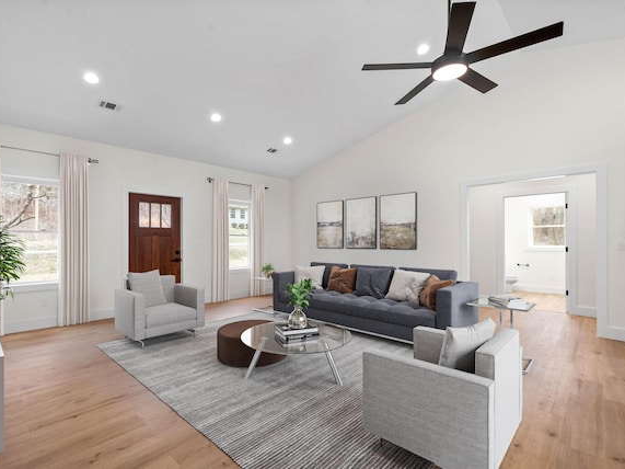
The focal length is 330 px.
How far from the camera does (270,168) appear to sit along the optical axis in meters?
7.27

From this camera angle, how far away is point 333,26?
3742 millimetres

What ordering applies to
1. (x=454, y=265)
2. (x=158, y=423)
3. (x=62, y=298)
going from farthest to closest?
(x=454, y=265) → (x=62, y=298) → (x=158, y=423)

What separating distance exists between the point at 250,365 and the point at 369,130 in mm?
4920

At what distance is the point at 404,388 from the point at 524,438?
1063 mm

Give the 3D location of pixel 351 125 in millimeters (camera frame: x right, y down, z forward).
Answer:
(711, -1988, 6076)

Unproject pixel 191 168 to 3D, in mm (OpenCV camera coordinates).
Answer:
(-2356, -1281, 6315)

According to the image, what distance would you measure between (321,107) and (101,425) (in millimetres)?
4838

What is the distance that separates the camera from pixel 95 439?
2106 millimetres

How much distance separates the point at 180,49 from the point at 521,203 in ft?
27.0

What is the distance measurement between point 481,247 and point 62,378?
7.24 meters

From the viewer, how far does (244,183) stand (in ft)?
23.6

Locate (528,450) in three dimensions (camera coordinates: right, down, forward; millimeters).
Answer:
(1331, 1338, 2103)

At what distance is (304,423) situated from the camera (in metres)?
2.31

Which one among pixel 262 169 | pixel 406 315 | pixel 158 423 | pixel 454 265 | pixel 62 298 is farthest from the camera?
pixel 262 169

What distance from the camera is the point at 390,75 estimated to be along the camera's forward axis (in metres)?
4.78

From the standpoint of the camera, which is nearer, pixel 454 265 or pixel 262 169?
pixel 454 265

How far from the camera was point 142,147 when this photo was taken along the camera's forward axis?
217 inches

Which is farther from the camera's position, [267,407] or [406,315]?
[406,315]

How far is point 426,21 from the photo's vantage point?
13.0ft

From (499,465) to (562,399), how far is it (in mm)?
1338

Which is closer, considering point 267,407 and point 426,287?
point 267,407

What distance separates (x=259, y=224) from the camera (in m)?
7.42
